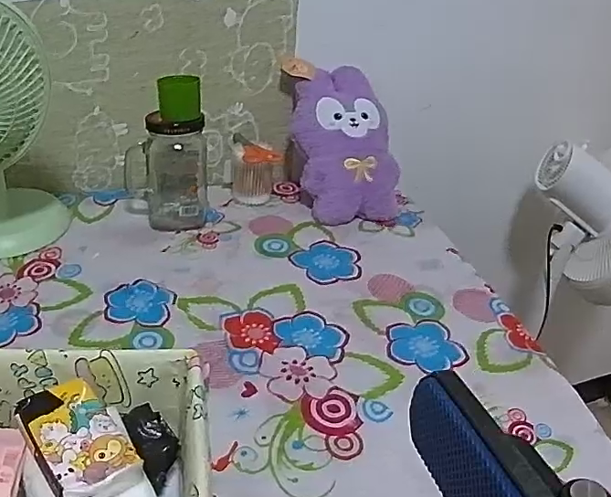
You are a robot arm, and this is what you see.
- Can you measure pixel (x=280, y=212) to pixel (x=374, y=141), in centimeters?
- about 15.8 cm
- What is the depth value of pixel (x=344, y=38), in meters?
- about 0.774 m
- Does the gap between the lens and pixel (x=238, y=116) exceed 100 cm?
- no
